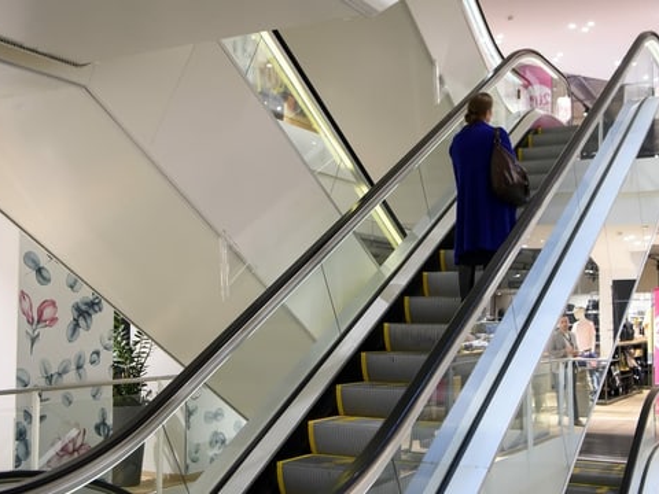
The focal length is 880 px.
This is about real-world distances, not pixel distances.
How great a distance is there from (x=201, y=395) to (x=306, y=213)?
3.04m

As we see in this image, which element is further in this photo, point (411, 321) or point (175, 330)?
point (175, 330)

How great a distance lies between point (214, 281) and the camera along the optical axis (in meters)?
6.92

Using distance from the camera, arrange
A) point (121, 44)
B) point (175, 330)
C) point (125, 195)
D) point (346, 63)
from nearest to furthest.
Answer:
point (121, 44), point (125, 195), point (175, 330), point (346, 63)

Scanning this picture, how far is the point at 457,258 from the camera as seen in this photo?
533cm

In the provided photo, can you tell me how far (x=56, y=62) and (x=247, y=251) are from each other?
100 inches

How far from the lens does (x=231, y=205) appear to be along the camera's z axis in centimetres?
662

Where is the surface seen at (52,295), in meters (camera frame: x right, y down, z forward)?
(-2.74, 0.48, 8.78)

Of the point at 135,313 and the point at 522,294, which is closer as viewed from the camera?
the point at 522,294

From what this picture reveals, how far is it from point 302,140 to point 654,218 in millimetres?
3265

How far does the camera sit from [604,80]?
19893 mm

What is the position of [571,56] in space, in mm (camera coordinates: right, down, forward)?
(5246, -4117, 18875)

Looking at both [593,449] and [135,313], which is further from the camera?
[593,449]

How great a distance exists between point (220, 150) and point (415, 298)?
1.78 meters

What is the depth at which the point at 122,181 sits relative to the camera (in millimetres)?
5865

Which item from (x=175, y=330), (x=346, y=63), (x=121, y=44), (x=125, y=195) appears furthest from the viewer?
(x=346, y=63)

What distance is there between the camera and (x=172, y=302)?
693 cm

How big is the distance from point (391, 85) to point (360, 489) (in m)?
6.98

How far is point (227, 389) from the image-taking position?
497 centimetres

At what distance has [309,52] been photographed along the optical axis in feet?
31.1

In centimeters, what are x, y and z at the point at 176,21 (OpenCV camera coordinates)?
(-69, -101, 396)

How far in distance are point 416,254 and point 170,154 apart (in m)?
1.93

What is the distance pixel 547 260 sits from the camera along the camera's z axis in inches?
213
